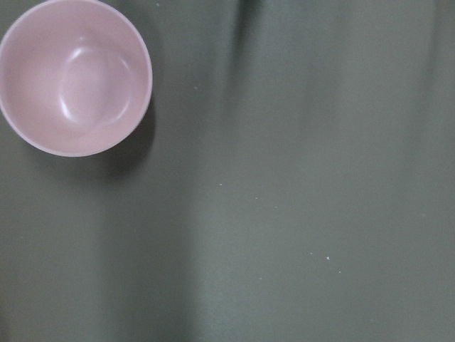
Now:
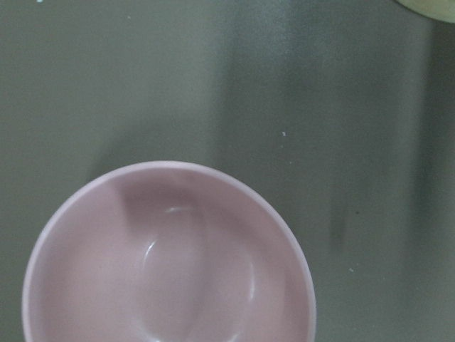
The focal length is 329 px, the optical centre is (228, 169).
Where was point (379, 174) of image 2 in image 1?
[212, 29]
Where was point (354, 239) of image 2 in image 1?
[197, 68]
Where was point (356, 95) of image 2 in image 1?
out of view
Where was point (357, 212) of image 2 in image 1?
[198, 52]
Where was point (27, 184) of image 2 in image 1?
out of view
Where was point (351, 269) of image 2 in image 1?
[195, 86]
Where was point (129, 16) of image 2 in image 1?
out of view
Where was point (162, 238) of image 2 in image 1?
[80, 66]
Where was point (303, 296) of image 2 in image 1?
[148, 74]
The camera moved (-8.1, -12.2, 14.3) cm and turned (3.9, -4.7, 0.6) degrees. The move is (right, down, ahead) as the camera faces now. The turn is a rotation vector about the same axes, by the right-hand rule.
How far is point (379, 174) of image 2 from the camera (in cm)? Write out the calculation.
In image 1: (212, 29)
Lens distortion: small
With the camera's turn undone = (212, 29) rotated by (-3.9, 4.7, -0.6) degrees = (238, 55)
Shift in x = 238 - 379 = -141 px
Pixels from centre = 238 - 228 = 10 px
Depth = (focal length * move right - pixels from centre * move ahead) / shift = (329 * (-8.1) - 10 * 14.3) / (-141) = (-2664.9 - 143) / (-141) = -2807.9 / (-141) = 19.9 cm
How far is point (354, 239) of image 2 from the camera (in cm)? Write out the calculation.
In image 1: (197, 68)
Lens distortion: small
With the camera's turn undone = (197, 68) rotated by (-3.9, 4.7, -0.6) degrees = (223, 93)
Shift in y = 93 - 239 = -146 px
Pixels from centre = 93 - 169 = -76 px
Depth = (focal length * move down - pixels from centre * move ahead) / shift = (329 * (-12.2) - (-76) * 14.3) / (-146) = (-4013.8 - (-1086.8)) / (-146) = -2927 / (-146) = 20.0 cm
